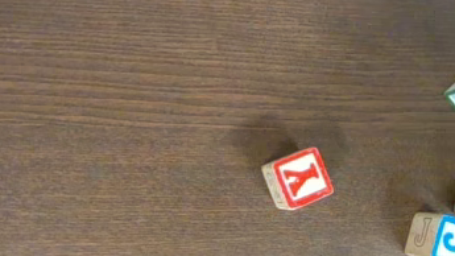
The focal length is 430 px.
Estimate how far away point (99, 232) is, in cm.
26.8
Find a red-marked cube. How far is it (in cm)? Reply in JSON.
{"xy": [296, 174], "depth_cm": 25.2}
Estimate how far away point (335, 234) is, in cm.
28.6
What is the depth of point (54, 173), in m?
0.268
